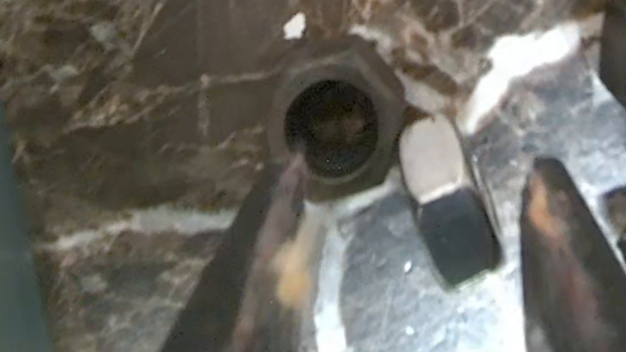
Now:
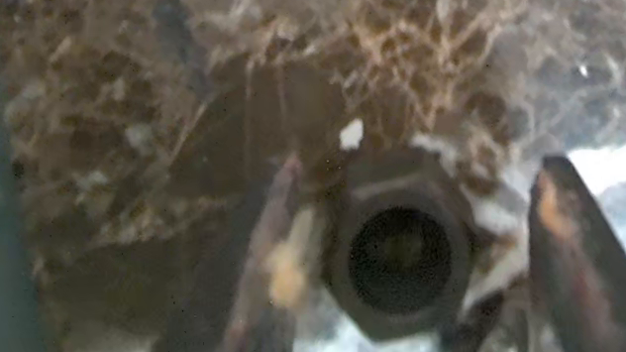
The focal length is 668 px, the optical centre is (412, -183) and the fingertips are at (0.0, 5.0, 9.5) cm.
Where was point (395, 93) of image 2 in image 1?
out of view
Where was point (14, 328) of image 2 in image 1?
out of view
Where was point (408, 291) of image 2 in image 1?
[345, 158]
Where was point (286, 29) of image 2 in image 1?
out of view
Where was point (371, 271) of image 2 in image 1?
[314, 146]
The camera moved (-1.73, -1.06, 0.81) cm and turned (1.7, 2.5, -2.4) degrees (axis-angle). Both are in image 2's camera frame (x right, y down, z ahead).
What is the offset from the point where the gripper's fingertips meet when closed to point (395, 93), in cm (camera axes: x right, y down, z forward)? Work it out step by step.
In image 1: out of view, so can't triangulate
Estimated depth ≈ 10.7 cm
Right of the camera ≈ -0.3 cm
Down from the camera ≈ 4.1 cm
From the fingertips = (right, down, depth) − fingertips = (-0.3, 4.1, 10.7) − (0.0, 5.0, 9.5) = (-0.3, -0.9, 1.2) cm
Would the fingertips close on that exact spot? maybe
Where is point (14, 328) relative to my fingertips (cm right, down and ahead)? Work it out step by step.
In image 1: out of view, so can't triangulate
Estimated depth ≈ 9.3 cm
Right of the camera ≈ -5.6 cm
Down from the camera ≈ 6.7 cm
From the fingertips = (right, down, depth) − fingertips = (-5.6, 6.7, 9.3) − (0.0, 5.0, 9.5) = (-5.6, 1.7, -0.2) cm
Would the fingertips close on that exact spot? no
